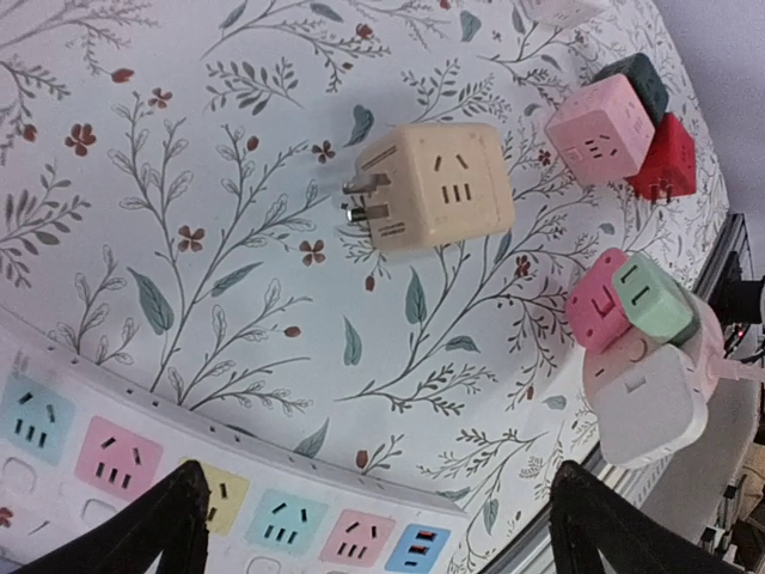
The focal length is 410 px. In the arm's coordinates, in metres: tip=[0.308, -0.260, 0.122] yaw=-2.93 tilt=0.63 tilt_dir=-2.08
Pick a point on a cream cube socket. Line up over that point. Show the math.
Cream cube socket: at (432, 184)
Going straight down, the gripper lands at: (278, 389)
Gap right in the picture ≈ 0.055 m
Gap up in the picture ≈ 0.097 m
Picture right, in the arm's axes = (cos(yaw), sin(yaw)) = (cos(-2.93), sin(-2.93)) = (-0.978, -0.210)
Picture up, in the arm's axes = (-sin(yaw), cos(yaw)) = (0.210, -0.978)
Move = gap right * picture right + gap up * picture up = 0.055 * (-0.978, -0.210) + 0.097 * (0.210, -0.978) = (-0.033, -0.106) m
Target = tip + move = (0.308, -0.260) + (-0.033, -0.106) = (0.275, -0.366) m
Length of the move = sqrt((-0.033)^2 + (-0.106)^2) = 0.111 m
Lined up before moving (within 0.02 m)? 0.111 >= 0.02, so no
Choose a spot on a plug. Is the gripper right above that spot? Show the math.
Plug: at (658, 307)
Going straight down, the gripper lands at: (278, 389)
Gap right in the picture ≈ 0.167 m
Gap up in the picture ≈ 0.041 m
Picture right, in the arm's axes = (cos(yaw), sin(yaw)) = (cos(-2.93), sin(-2.93)) = (-0.978, -0.210)
Picture up, in the arm's axes = (-sin(yaw), cos(yaw)) = (0.210, -0.978)
Move = gap right * picture right + gap up * picture up = 0.167 * (-0.978, -0.210) + 0.041 * (0.210, -0.978) = (-0.155, -0.075) m
Target = tip + move = (0.308, -0.260) + (-0.155, -0.075) = (0.153, -0.335) m
Length of the move = sqrt((-0.155)^2 + (-0.075)^2) = 0.172 m
Lined up (within 0.02 m)? 0.172 >= 0.02, so no
